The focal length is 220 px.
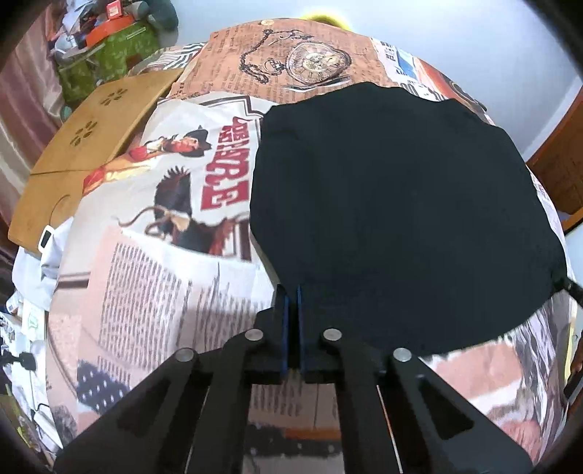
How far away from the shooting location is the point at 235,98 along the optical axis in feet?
0.934

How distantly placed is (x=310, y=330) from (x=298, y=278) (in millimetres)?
46

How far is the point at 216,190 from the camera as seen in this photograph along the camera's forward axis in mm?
163

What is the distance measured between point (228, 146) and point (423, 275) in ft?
0.724

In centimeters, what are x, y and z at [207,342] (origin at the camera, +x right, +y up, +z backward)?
(-5.0, -6.3, -11.5)

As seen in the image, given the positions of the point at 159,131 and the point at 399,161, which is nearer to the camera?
the point at 399,161

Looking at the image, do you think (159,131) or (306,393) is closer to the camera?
(306,393)

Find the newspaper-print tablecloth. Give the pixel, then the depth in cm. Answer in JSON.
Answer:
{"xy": [153, 284], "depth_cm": 12.4}

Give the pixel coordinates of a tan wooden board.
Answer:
[84, 142]

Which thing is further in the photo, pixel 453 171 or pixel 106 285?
pixel 453 171

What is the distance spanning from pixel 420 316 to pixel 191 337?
0.141 metres

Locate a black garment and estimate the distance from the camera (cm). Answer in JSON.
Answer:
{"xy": [393, 204], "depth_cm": 14.9}

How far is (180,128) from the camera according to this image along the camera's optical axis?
9.04 inches

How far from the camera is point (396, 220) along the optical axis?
14.4cm

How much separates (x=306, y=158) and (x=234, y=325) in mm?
130

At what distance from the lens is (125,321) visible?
111 mm

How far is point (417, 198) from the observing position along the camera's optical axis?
15.2 cm

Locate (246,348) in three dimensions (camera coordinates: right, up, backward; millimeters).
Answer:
(-16, -39, -69)

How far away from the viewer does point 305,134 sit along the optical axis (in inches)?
7.09

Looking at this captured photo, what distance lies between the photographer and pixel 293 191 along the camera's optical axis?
0.503 ft
